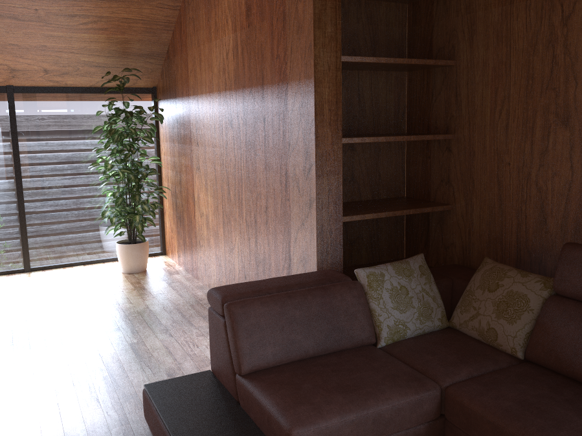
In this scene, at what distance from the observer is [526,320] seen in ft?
7.36

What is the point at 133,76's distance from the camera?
4995mm

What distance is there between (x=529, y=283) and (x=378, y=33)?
1639mm

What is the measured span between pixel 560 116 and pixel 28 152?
13.6ft

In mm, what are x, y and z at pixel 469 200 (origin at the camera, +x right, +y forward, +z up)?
(927, 2950, 89)

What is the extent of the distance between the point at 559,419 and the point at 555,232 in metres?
0.97

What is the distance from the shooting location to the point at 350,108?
3.18 meters

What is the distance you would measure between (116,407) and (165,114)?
3006 millimetres

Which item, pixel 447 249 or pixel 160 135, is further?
pixel 160 135

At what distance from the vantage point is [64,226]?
5.08 meters

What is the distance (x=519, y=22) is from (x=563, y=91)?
41 cm

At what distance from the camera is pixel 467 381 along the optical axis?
81.0 inches

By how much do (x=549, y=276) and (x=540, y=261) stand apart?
8cm

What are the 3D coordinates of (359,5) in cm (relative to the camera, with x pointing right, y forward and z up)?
(38, 311, 116)

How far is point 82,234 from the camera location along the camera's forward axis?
515cm

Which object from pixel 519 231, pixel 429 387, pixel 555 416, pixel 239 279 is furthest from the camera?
pixel 239 279

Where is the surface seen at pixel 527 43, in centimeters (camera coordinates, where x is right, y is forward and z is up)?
(106, 252, 78)

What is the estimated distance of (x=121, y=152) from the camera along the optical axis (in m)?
4.52

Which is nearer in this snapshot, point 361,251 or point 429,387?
point 429,387

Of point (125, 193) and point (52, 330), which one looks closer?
point (52, 330)

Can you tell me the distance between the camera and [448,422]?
2.06m

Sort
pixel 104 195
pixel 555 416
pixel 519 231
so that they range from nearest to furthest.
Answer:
pixel 555 416, pixel 519 231, pixel 104 195

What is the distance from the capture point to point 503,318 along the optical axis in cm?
230
